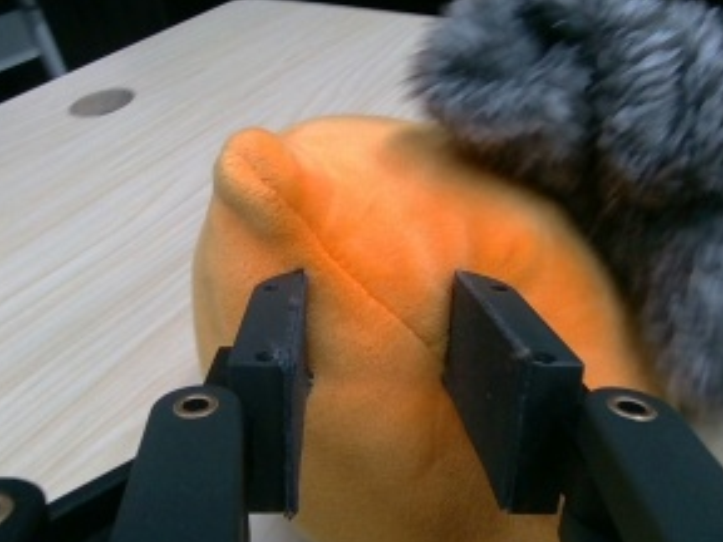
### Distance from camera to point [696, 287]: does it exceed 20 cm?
No.

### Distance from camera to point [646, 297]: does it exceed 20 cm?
No.

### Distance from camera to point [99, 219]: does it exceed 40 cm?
No.

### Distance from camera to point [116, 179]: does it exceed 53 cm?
No.

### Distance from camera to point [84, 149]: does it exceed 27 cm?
Yes.

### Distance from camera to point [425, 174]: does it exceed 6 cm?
Yes.

